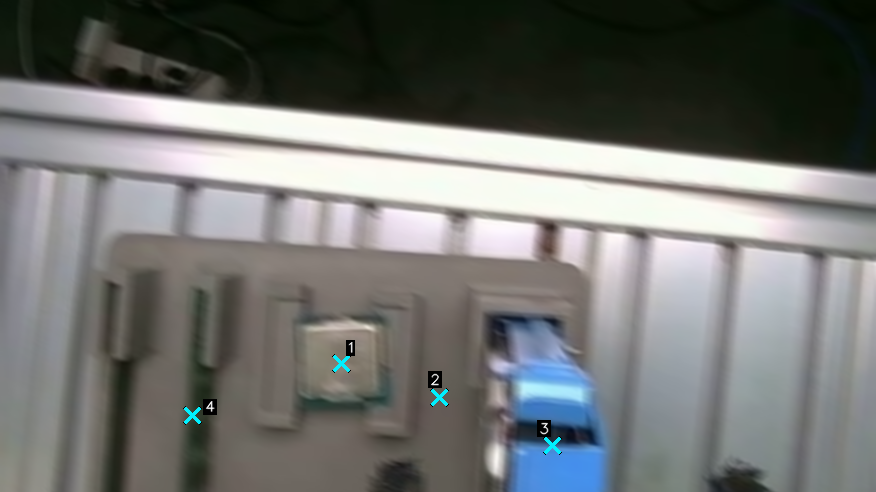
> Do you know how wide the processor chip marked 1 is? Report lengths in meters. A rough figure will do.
0.04
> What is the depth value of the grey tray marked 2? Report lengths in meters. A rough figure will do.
0.31
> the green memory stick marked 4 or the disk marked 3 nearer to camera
disk
